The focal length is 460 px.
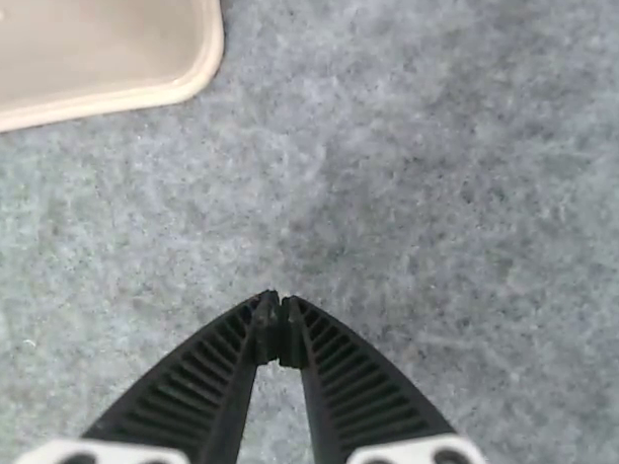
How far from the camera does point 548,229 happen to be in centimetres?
12.5

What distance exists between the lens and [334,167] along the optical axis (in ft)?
0.443

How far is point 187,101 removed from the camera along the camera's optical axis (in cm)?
14.3

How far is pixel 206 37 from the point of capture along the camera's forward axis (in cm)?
13.9

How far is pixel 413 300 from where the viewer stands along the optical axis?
130mm

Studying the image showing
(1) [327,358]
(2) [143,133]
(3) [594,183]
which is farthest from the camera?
(2) [143,133]

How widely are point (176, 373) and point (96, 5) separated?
0.078 metres

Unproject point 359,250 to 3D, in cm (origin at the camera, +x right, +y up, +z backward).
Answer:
(1.5, -0.5, -13.3)

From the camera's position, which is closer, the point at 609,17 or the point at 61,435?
the point at 609,17

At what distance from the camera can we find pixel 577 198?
12.4 centimetres

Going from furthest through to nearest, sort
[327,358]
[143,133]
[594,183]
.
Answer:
[143,133], [594,183], [327,358]

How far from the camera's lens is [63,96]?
0.140 meters

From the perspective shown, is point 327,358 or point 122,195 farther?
point 122,195

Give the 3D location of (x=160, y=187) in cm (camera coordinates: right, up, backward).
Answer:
(-4.6, 1.4, -14.4)

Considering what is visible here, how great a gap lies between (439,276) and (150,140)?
9.7 cm

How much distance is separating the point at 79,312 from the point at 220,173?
0.063m

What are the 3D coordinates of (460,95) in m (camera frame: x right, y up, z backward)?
(0.043, 0.039, -0.130)

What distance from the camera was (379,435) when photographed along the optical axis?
0.081 meters

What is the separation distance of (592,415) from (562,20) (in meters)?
0.109

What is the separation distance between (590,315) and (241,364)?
0.094 m

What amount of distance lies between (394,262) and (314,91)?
56 millimetres

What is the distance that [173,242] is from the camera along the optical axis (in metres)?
0.143

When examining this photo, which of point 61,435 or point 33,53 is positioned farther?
point 61,435
